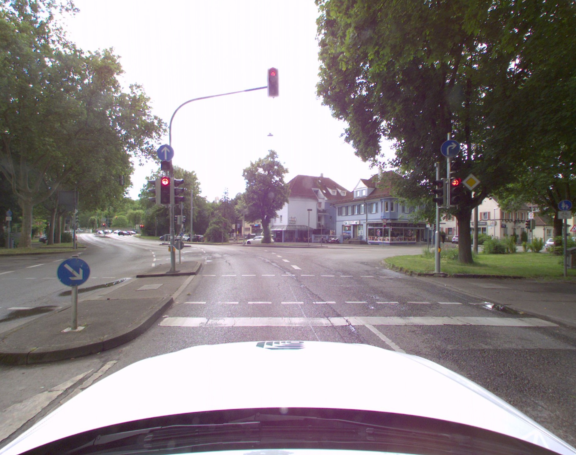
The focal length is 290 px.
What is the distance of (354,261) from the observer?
16575 mm

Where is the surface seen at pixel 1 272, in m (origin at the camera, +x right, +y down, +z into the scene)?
(-12.02, 1.88, 11.71)

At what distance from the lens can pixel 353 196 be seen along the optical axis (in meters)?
52.6

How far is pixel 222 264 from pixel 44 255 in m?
15.9

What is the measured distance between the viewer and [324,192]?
62.2m

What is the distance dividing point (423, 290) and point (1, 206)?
117ft

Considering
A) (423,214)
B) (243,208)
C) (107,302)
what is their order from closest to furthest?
(107,302)
(423,214)
(243,208)

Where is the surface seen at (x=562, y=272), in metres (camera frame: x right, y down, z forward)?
(10.86, 1.79, 12.05)

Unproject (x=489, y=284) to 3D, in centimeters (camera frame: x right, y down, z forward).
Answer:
(603, 168, 903)

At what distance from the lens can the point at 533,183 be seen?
2218cm

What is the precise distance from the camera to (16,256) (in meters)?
19.3

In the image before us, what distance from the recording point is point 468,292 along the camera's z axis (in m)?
7.73

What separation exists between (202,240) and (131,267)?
111 feet

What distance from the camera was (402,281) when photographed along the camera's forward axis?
942 cm

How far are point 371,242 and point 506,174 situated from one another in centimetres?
3553

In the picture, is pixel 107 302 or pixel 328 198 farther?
pixel 328 198

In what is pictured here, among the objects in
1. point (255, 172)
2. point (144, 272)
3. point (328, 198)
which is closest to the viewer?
point (144, 272)

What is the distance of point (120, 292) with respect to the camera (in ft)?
23.9

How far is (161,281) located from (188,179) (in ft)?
215

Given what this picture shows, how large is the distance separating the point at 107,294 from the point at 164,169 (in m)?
4.36

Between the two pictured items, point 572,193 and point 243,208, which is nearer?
point 572,193

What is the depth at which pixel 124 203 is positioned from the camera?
51.5 m

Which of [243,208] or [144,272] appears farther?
[243,208]
